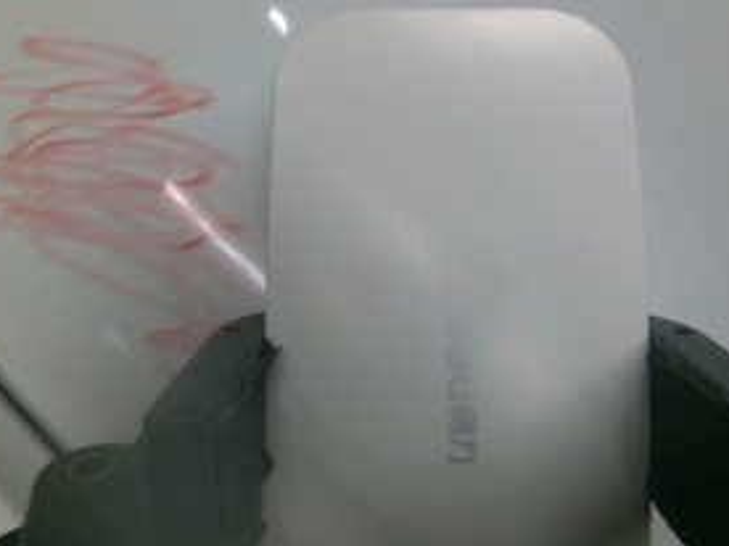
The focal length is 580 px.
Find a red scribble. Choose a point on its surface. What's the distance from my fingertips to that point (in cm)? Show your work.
Where the fingertips would meet: pixel (443, 349), depth ≈ 11.2 cm
Red scribble: pixel (112, 178), depth ≈ 12.4 cm
Forward = object depth − fingertip depth = 12.4 − 11.2 = 1.2 cm
Right of the fingertips ≈ -7.1 cm
Down from the fingertips ≈ -3.6 cm
Total distance = √(forward² + right² + down²) = √(1.2² + (-7.1)² + (-3.6)²) = 8.1 cm
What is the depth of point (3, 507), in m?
0.131
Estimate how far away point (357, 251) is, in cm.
8.7
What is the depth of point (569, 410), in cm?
8.4
